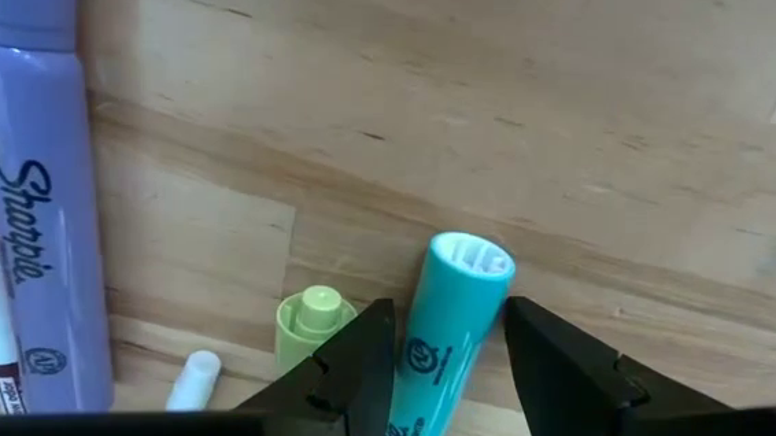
1. need the TCP aimed at the purple marker seen at (36, 226), camera frame up or down? Use a full sentence.
In the gripper's camera frame, the direction toward the purple marker seen at (36, 226) is up.
2. How much space is there between your fingertips and the yellow-green marker seen at (307, 321) in metres? A rough figure will do. Use a full sentence.
The distance from the fingertips to the yellow-green marker seen at (307, 321) is 0.04 m.
3. Q: how far are the fingertips from the teal marker seen at (439, 351) in metres? A rough figure will do. Use a full sentence.
The straight-line distance between the gripper tips and the teal marker seen at (439, 351) is 0.01 m.
4. Gripper needs to go left or right to reach the purple marker seen at (36, 226)? Use a full sentence.
The purple marker seen at (36, 226) is positioned to the gripper's left.
5. What's the distance to the purple marker seen at (36, 226) from the camera position in metres? A rough figure will do. Use a full sentence.
The z-distance from the camera to the purple marker seen at (36, 226) is 0.09 m.
